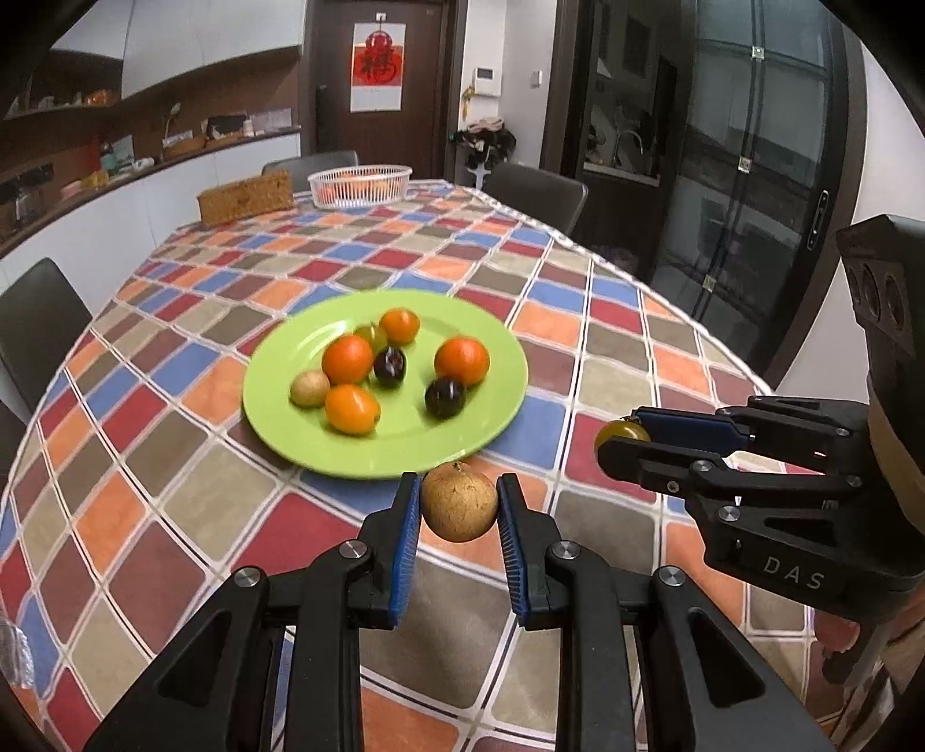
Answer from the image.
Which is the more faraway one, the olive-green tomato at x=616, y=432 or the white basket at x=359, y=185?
white basket
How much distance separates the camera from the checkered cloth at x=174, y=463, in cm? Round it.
19
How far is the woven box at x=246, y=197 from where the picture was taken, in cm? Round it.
67
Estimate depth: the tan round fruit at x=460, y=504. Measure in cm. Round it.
11
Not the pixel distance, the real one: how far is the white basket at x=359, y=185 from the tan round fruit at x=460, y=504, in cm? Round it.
80
